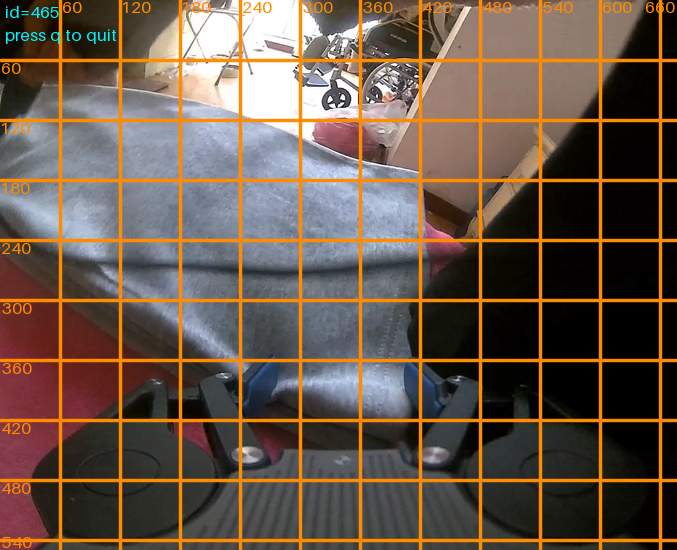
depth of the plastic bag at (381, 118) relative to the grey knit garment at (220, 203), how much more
About 102 cm.
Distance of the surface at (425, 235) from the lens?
About 26 cm.
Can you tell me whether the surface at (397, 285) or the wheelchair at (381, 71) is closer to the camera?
The surface at (397, 285).
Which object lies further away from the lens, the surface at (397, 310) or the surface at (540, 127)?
The surface at (540, 127).
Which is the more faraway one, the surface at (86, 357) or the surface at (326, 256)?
The surface at (326, 256).
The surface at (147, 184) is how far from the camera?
About 19 cm.
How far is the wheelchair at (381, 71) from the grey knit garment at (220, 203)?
About 150 cm.
